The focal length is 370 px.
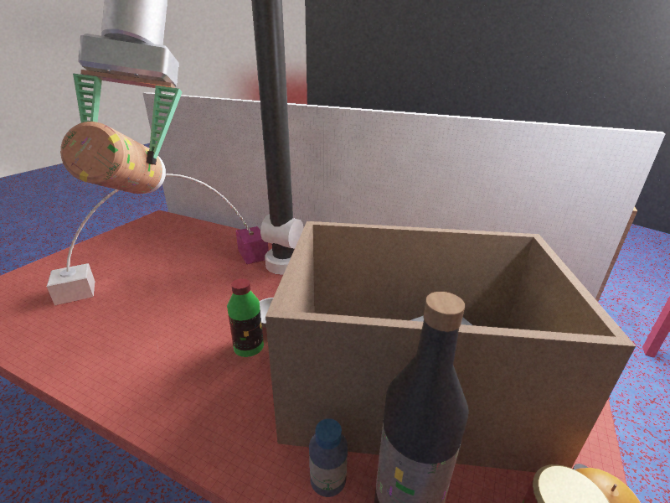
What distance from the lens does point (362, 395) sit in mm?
446

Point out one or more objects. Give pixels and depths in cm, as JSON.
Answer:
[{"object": "jar", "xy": [110, 159], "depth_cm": 41.0}, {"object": "bottle", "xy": [327, 458], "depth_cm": 41.8}]

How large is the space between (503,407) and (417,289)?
0.851 ft

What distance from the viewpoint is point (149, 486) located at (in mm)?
1117

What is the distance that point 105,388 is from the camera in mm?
588

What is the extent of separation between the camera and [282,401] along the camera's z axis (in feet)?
1.531

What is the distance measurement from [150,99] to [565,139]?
3.606ft

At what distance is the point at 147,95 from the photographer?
1.107 m

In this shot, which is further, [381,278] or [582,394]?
[381,278]

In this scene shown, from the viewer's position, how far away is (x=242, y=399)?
0.573 m

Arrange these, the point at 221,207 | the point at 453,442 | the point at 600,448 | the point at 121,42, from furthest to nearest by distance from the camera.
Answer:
1. the point at 221,207
2. the point at 600,448
3. the point at 121,42
4. the point at 453,442

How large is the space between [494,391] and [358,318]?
0.585 ft

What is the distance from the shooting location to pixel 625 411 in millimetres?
1375

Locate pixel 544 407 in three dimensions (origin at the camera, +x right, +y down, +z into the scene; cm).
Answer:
(24.0, 17.8, 42.3)

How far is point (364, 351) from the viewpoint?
0.413 m

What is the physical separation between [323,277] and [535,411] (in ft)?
1.229

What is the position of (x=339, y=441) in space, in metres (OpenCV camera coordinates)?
(0.005, 0.217, 0.422)

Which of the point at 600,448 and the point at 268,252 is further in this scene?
the point at 268,252
